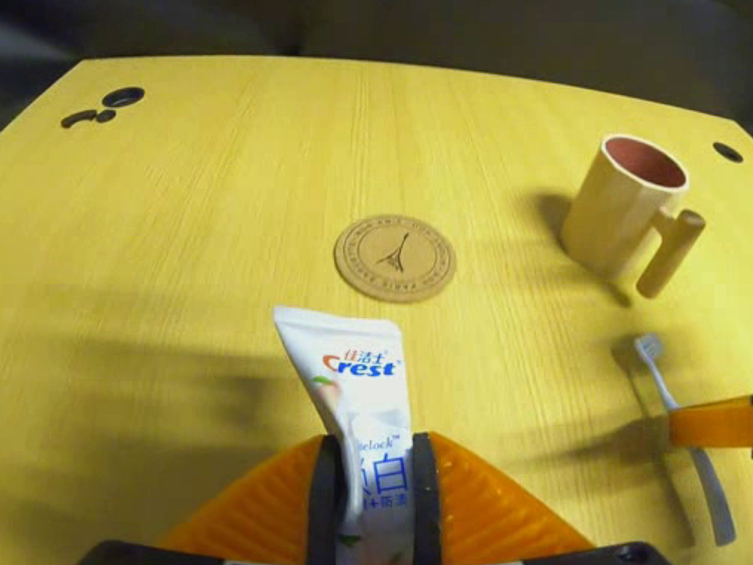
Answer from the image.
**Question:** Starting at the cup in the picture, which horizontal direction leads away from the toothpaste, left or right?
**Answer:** right

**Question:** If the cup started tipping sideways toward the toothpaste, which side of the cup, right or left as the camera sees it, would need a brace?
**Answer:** left

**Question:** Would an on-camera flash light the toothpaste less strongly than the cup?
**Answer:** no

